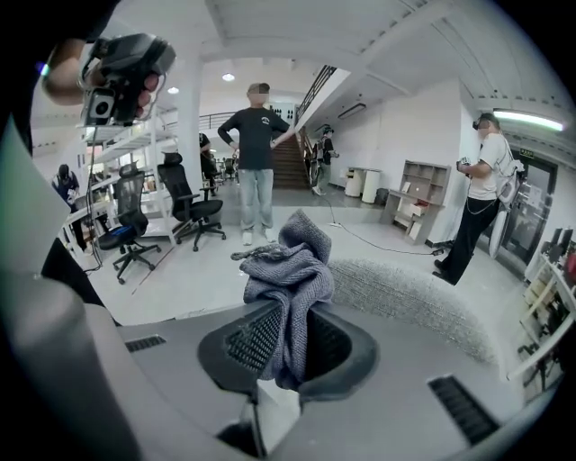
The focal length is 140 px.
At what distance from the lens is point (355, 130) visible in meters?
3.50

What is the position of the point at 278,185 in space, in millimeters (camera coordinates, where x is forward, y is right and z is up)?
(3944, -371, 1461)

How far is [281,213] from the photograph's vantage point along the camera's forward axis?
90.15 inches

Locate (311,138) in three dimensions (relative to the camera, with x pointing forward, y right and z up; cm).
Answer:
(555.9, 97.5, 445.7)

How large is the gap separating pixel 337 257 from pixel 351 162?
3.84 metres

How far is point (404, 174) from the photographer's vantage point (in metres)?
2.12

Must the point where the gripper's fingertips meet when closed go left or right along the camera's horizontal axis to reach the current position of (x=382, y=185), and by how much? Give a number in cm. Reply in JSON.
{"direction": "right", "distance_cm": 224.6}

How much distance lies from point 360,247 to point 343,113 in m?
3.87

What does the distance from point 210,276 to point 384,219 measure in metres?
3.16

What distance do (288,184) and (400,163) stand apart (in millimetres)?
3001

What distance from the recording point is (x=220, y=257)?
1444mm

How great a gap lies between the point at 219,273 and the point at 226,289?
23.7cm

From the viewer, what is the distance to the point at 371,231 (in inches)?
88.16

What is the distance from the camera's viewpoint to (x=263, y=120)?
1172 mm

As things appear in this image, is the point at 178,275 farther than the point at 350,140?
No

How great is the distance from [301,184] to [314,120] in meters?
2.64

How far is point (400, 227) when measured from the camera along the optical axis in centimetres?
245.4

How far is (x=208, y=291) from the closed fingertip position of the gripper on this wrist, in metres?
1.24

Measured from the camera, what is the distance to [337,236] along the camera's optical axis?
6.756 ft

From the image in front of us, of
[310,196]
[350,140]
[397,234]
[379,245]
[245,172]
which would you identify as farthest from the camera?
[350,140]

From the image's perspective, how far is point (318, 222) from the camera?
8.197ft

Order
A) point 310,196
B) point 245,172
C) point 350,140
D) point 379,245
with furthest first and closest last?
point 350,140, point 310,196, point 379,245, point 245,172

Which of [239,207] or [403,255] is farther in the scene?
[239,207]

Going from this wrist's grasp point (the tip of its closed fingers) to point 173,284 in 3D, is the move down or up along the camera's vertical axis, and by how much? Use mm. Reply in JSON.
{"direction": "down", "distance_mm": 433}

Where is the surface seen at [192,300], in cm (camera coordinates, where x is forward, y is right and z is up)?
(91.8, -81.9, -55.3)

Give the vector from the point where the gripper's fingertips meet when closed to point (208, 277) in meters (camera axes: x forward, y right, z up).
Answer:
(1.052, -0.785, -0.370)
